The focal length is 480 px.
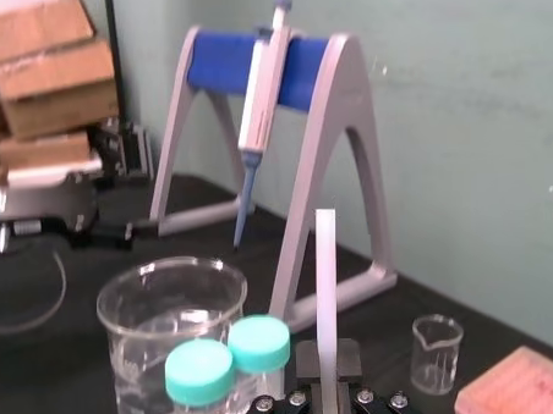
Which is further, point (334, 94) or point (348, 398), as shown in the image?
point (334, 94)

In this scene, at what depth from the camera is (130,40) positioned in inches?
67.82

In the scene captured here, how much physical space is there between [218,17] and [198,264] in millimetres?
1024

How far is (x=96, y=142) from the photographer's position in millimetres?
1829

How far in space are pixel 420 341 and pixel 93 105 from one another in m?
1.692

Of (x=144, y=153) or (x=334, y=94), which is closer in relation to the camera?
(x=334, y=94)

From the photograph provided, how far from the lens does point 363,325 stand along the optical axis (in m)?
0.476

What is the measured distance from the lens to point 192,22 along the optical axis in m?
1.337

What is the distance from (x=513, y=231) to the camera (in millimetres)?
714

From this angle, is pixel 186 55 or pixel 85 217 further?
pixel 186 55

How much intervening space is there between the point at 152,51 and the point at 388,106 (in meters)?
1.021

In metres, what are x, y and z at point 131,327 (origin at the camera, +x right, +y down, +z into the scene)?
(-0.099, 0.083, 0.339)

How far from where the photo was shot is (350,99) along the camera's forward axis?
0.421 meters

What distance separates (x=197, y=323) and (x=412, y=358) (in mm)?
181

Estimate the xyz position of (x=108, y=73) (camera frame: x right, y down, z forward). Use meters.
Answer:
(-0.610, -0.486, 1.750)

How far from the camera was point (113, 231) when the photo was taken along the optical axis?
434 mm

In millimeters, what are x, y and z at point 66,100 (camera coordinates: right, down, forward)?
(-753, -384, 1742)

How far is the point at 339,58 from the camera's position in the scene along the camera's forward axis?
399 mm

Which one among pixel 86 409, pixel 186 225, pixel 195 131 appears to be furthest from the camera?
pixel 195 131

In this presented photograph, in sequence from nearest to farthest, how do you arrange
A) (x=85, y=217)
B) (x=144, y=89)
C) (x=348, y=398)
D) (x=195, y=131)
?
(x=348, y=398) → (x=85, y=217) → (x=195, y=131) → (x=144, y=89)

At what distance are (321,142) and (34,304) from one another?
0.347m

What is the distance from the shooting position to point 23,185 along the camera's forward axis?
1600 mm

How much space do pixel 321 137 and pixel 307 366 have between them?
28.2 centimetres
